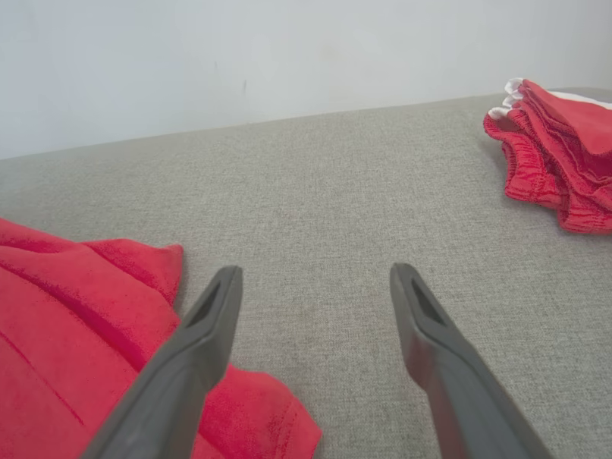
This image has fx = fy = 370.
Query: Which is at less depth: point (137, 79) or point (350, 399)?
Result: point (350, 399)
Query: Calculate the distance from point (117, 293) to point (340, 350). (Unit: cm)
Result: approx. 12.0 centimeters
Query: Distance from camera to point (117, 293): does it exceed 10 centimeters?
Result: yes
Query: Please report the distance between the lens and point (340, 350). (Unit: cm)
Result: approx. 17.7 centimeters
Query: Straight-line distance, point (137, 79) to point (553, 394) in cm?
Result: approx. 63.3 centimeters
